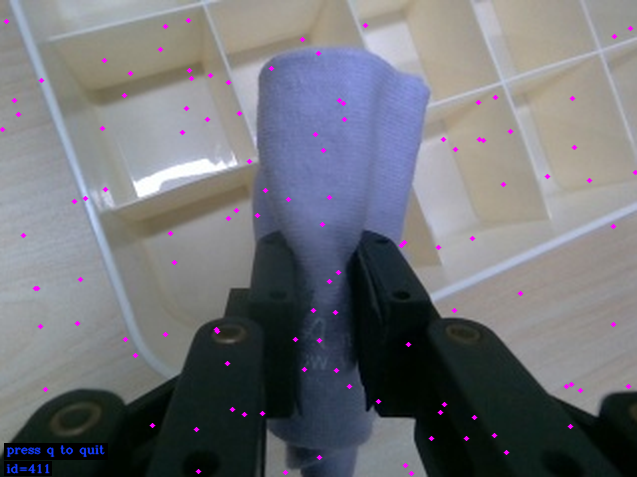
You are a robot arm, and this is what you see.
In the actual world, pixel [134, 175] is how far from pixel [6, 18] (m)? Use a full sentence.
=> From pixel [134, 175] to pixel [6, 18] it is 0.088 meters.
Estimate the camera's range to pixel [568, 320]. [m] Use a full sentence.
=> Relative to the camera, pixel [568, 320] sits at a depth of 0.262 meters.
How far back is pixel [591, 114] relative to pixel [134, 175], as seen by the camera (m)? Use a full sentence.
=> Subtracting the depth of pixel [134, 175] from that of pixel [591, 114] gives 0.036 meters.
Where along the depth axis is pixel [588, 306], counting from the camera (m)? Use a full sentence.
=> Along the camera's viewing axis, pixel [588, 306] is 0.266 meters out.
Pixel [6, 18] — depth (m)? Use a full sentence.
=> In camera coordinates, pixel [6, 18] has a depth of 0.179 meters.
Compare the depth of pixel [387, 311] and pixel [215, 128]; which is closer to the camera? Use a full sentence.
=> Between pixel [387, 311] and pixel [215, 128], the one that comes first in depth is pixel [387, 311].
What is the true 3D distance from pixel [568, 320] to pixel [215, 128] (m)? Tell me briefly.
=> Straight-line distance, pixel [568, 320] to pixel [215, 128]: 0.225 meters.
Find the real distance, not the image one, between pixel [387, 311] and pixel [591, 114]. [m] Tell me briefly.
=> Straight-line distance, pixel [387, 311] to pixel [591, 114]: 0.211 meters.
